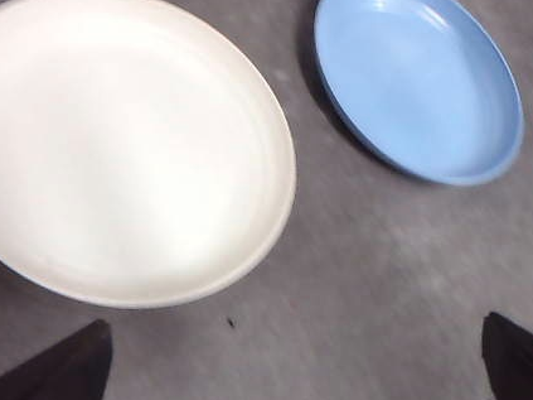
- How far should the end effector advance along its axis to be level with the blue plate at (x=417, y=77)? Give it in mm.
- ~396 millimetres
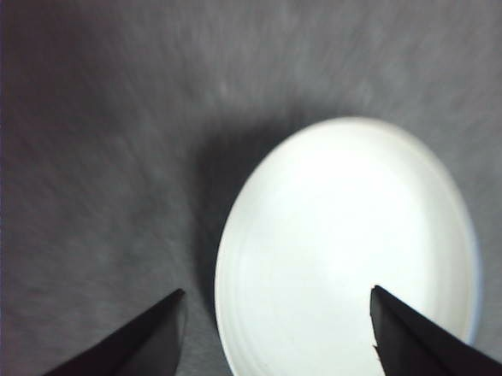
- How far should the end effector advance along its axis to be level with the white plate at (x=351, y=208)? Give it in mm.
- ~161 millimetres
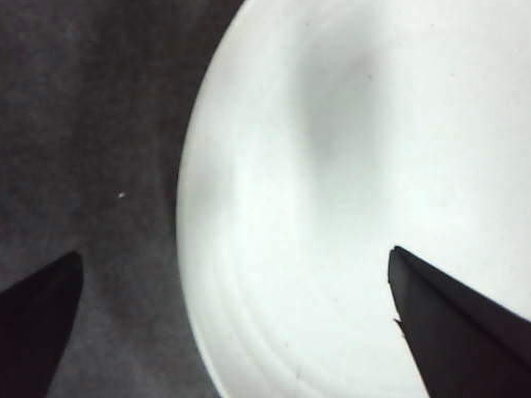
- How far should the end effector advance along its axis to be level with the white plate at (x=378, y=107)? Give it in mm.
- ~53 millimetres
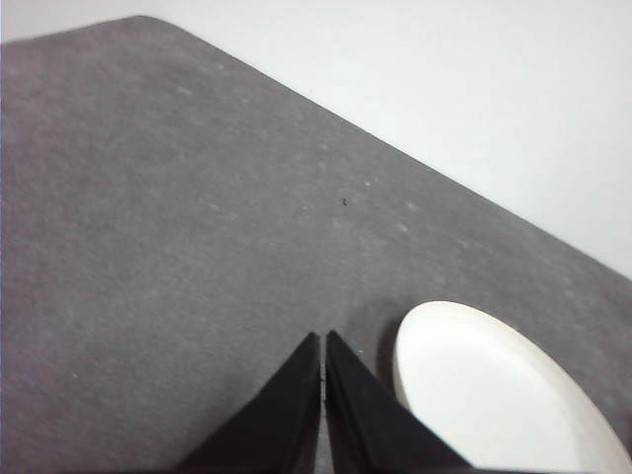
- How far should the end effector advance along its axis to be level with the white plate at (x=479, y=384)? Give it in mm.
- ~183 millimetres
